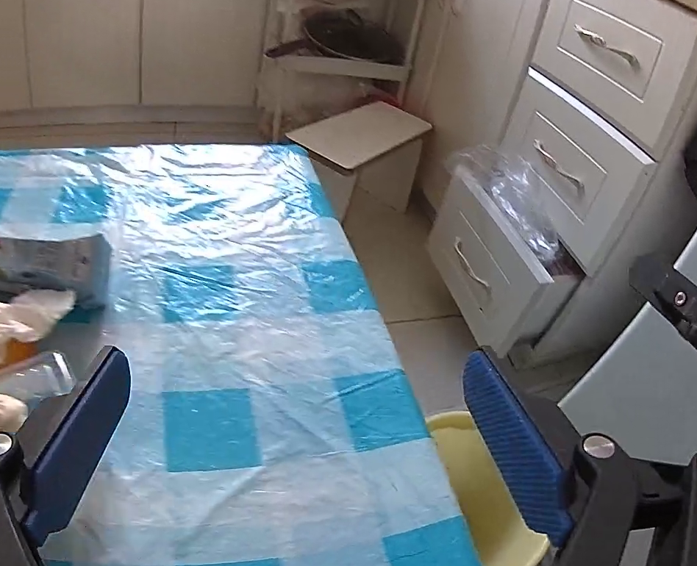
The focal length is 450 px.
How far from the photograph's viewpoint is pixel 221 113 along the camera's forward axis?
4.331ft

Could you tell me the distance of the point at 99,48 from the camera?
1039mm

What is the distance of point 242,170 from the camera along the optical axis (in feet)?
1.479

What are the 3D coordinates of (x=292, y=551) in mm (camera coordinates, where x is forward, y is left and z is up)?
(211, 25, -145)

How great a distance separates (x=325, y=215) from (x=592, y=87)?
0.515 meters

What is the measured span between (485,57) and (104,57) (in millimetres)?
1053

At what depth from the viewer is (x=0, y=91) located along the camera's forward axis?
39.54 inches

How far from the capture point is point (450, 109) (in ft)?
3.296

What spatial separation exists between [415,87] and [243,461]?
44.17 inches

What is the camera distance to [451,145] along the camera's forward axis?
3.334 ft

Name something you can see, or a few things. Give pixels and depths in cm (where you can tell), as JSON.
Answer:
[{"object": "flattened grey carton", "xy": [33, 262], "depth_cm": 24.4}, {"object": "blue-and-white checked table", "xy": [224, 339], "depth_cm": 30.4}, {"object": "clear plastic wrapper", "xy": [33, 375]}, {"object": "white stool", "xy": [364, 148], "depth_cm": 90.5}]

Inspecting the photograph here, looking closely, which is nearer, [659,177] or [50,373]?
[50,373]

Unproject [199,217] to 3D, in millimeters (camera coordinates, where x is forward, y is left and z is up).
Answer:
(386, 133, 58)

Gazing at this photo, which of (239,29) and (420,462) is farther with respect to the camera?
(239,29)

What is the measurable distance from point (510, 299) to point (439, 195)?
17.13 inches

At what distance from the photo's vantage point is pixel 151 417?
0.249 m

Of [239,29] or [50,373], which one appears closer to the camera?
[50,373]

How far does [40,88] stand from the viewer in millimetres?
1055
